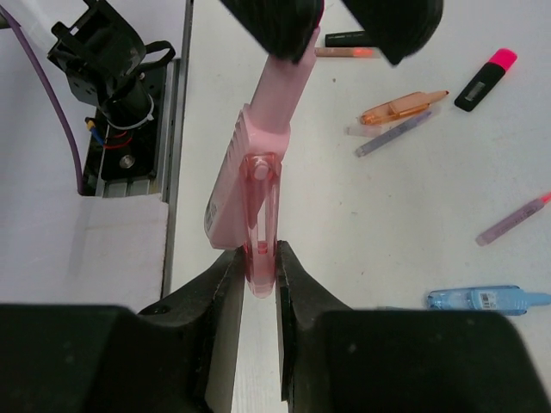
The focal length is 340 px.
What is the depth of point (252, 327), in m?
0.332
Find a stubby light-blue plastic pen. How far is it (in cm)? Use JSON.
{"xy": [508, 300], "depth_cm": 30.4}
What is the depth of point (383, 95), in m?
0.438
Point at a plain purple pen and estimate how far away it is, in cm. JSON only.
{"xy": [532, 206], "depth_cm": 34.7}
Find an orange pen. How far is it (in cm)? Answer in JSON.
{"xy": [408, 105], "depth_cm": 41.2}
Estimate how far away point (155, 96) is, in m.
0.473
